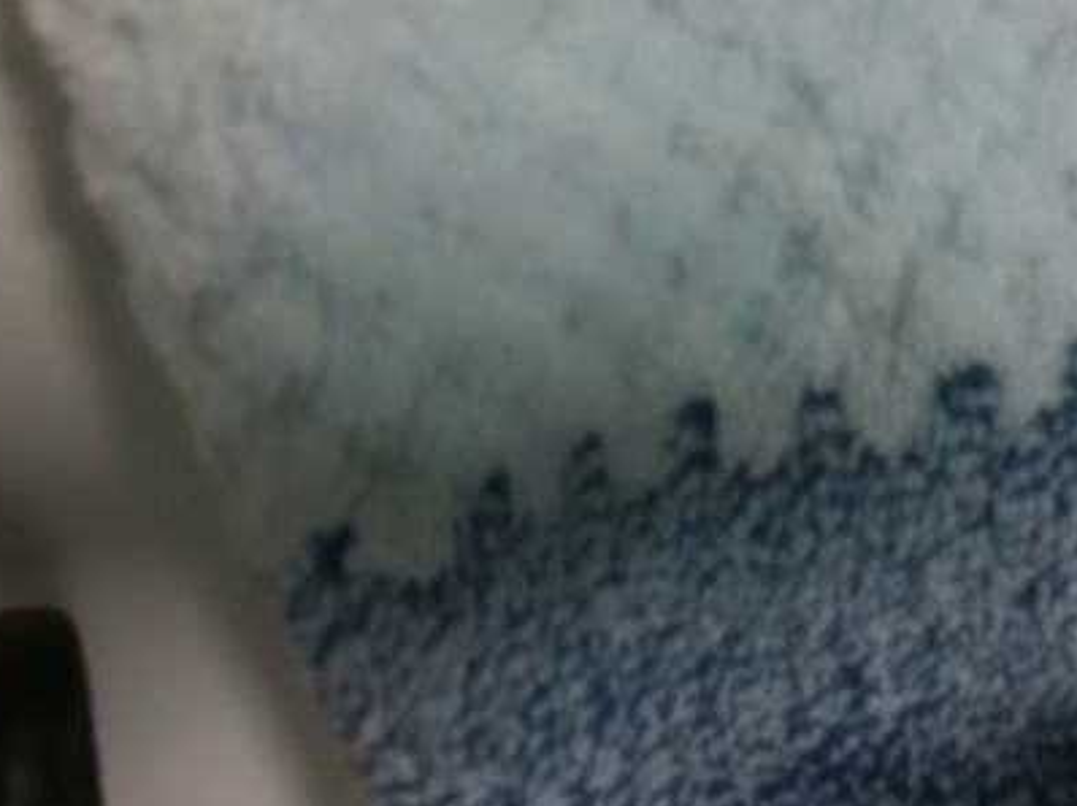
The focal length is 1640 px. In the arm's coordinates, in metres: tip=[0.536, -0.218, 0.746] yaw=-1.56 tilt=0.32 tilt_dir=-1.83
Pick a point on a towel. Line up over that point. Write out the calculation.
Towel: at (805, 190)
Spot straight below the gripper: (693, 713)
Offset right in the image ≈ 0.003 m
Offset up in the image ≈ 0.044 m
Image right, in the arm's axes = (cos(yaw), sin(yaw)) = (cos(-1.56), sin(-1.56)) = (0.011, -1.000)
Image up, in the arm's axes = (-sin(yaw), cos(yaw)) = (1.000, 0.011)
Move = offset right × image right + offset up × image up = 0.003 × (0.011, -1.000) + 0.044 × (1.000, 0.011) = (0.044, -0.003) m
New position = tip + move = (0.536, -0.218) + (0.044, -0.003) = (0.580, -0.221) m
Distance to move = √(0.044² + (-0.003)²) = 0.044 m
Already lined up (within 0.02 m)? 0.044 ≥ 0.02, so no
